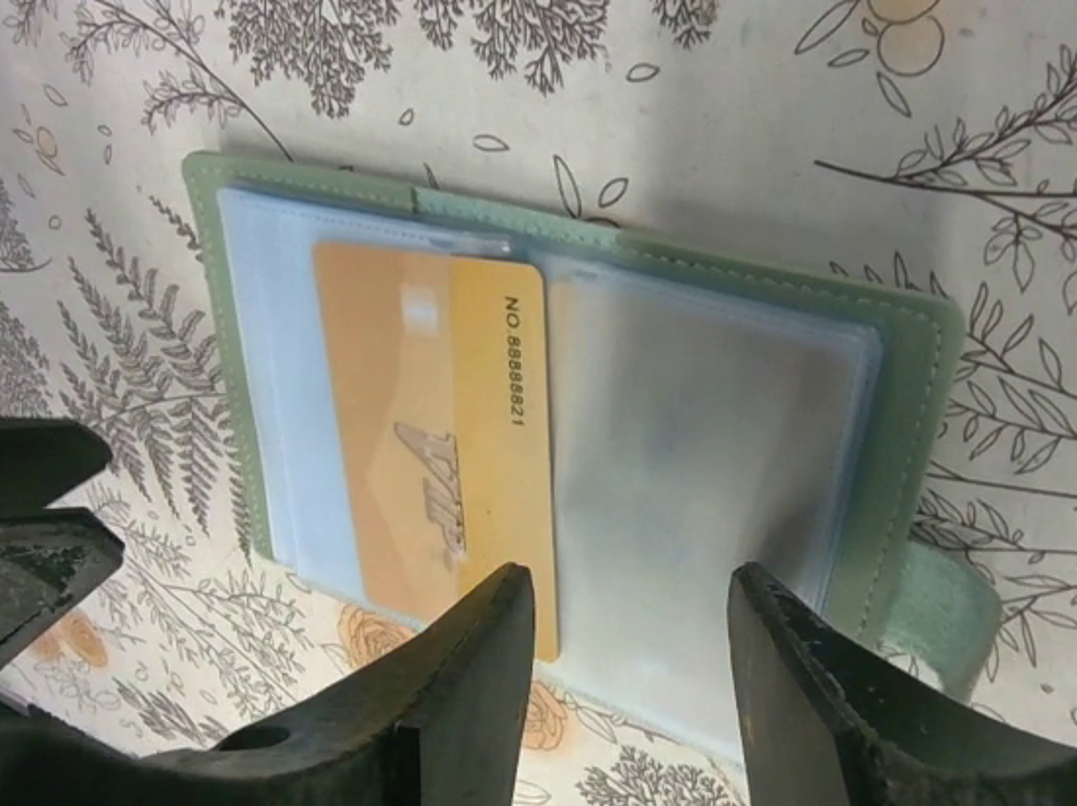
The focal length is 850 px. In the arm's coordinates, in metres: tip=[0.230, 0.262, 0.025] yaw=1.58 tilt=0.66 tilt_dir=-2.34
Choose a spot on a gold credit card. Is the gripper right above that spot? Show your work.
Gold credit card: pixel (433, 317)
Where the gripper would land: (666, 548)
Gap right in the image ~ -0.048 m
Gap up in the image ~ 0.040 m
Image right, in the arm's axes = (cos(yaw), sin(yaw)) = (cos(1.58), sin(1.58)) = (-0.009, 1.000)
Image up, in the arm's axes = (-sin(yaw), cos(yaw)) = (-1.000, -0.009)
Move = gap right * image right + gap up * image up = -0.048 * (-0.009, 1.000) + 0.040 * (-1.000, -0.009) = (-0.040, -0.048) m
New position = tip + move = (0.230, 0.262) + (-0.040, -0.048) = (0.190, 0.214) m
Length of the move = sqrt((-0.040)**2 + (-0.048)**2) = 0.062 m
Lined up (within 0.02 m)? 0.062 >= 0.02, so no
